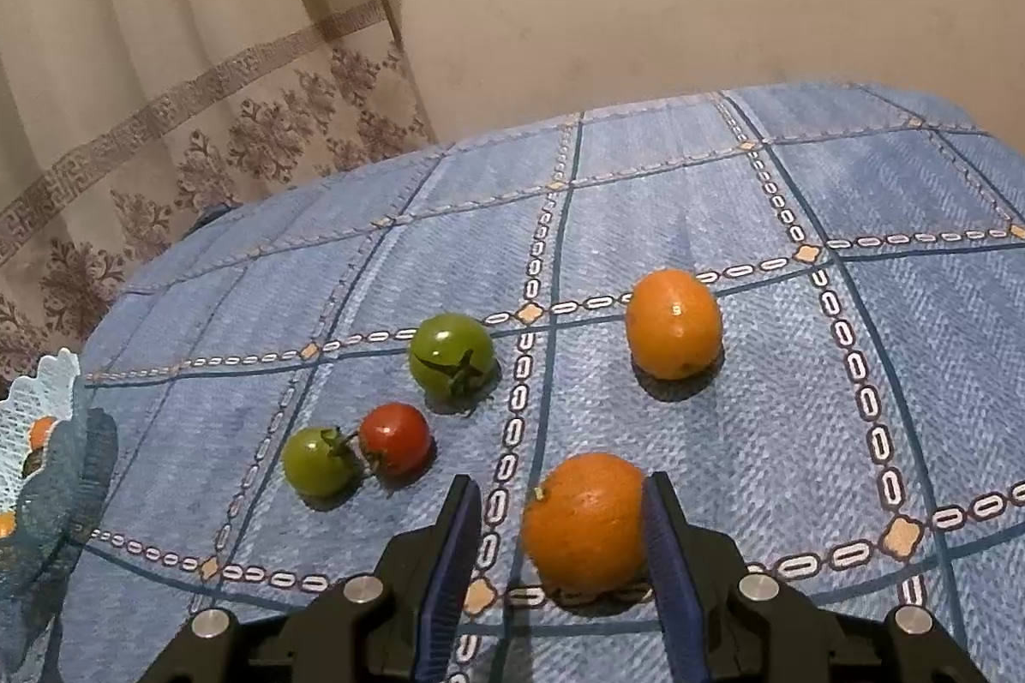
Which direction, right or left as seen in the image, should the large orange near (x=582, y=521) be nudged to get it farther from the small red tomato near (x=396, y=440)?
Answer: right
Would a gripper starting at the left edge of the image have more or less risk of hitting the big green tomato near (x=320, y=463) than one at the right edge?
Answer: more
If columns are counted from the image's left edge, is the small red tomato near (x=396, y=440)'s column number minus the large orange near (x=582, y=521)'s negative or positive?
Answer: negative
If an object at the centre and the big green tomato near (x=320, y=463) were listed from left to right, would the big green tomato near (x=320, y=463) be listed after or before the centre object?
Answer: before
